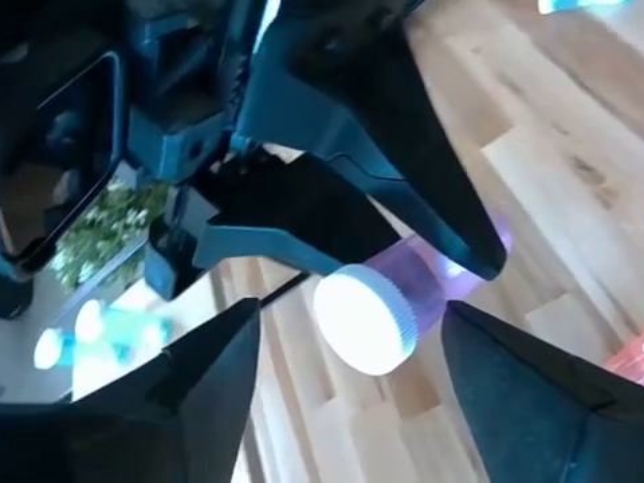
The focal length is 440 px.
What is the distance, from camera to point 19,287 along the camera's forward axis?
2.999 metres

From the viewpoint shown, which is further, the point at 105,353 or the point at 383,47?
the point at 105,353

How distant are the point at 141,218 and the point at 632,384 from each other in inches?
17.31

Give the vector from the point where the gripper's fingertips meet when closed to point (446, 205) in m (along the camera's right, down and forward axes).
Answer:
(0.024, -0.029, 0.006)

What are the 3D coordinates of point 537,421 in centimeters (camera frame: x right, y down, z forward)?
(3.4, 2.9, 6.9)

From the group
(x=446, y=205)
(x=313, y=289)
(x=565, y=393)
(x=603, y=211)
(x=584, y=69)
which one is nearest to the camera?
(x=565, y=393)

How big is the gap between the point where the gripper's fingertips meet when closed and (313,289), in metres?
0.344

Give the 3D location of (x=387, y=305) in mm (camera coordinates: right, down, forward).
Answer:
(17, 17, 113)

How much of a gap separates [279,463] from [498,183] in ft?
1.073

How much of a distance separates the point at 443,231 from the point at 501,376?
46 millimetres

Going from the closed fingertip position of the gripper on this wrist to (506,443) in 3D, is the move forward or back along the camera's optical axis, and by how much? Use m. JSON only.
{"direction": "back", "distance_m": 0.032}

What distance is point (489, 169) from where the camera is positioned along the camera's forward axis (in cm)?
37.5

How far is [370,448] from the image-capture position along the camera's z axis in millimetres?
365

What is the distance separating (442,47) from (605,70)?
0.158 metres

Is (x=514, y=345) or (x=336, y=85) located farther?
(x=336, y=85)

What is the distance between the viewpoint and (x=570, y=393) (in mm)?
62

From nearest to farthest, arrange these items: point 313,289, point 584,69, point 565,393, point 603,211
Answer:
point 565,393
point 603,211
point 584,69
point 313,289

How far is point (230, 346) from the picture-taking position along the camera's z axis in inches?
3.05

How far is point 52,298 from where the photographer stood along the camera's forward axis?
2.846 meters

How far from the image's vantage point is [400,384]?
1.202 feet

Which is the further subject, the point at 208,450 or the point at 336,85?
the point at 336,85

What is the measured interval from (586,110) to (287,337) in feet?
1.106

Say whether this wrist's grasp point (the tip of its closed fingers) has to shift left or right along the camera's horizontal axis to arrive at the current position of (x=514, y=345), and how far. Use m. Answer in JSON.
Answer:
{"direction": "right", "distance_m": 0.026}

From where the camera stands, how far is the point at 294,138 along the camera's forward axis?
12.5 cm

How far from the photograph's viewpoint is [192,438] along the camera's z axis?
0.062 meters

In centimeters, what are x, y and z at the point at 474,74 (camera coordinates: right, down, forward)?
(14.4, -15.9, 41.3)

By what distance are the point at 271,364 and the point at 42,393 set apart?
8.928 feet
